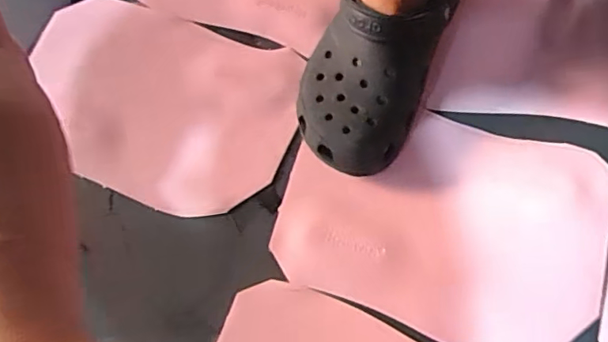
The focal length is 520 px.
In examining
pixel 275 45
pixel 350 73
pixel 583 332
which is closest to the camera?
pixel 583 332

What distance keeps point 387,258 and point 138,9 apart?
0.340 m

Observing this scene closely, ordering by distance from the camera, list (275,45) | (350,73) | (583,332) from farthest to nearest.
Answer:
(275,45)
(350,73)
(583,332)

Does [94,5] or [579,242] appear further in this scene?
[94,5]

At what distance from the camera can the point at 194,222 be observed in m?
0.467

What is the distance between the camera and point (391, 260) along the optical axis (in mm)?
417

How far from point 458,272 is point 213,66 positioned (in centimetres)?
29.7

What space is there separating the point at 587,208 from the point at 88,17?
0.479m

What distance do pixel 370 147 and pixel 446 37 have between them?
0.481 feet

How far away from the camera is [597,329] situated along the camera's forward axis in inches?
14.41

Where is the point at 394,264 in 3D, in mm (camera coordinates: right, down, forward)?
(73, 75, 415)

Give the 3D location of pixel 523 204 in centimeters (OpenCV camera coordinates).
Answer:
(18.0, 2.8, 41.0)

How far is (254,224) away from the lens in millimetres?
454

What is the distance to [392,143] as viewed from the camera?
437mm

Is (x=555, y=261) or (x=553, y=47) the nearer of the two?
(x=555, y=261)

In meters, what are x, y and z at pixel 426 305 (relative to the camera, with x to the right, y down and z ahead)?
(0.096, 0.105, 0.398)

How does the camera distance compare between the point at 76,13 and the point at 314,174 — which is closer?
the point at 314,174

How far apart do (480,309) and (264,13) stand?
0.341 m

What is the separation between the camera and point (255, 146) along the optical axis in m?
0.489

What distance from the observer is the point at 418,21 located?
42.4cm

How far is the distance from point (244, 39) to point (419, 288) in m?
0.290

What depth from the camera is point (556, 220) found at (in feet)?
1.305

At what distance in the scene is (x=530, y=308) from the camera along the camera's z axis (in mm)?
384
